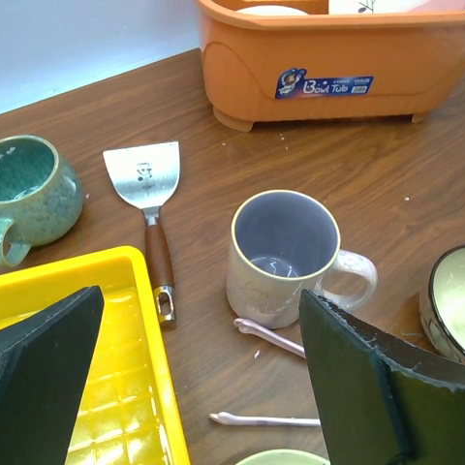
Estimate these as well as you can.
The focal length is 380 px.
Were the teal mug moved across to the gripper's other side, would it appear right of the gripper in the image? yes
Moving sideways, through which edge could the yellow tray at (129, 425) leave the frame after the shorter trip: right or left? left
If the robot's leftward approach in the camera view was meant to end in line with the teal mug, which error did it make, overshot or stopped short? stopped short
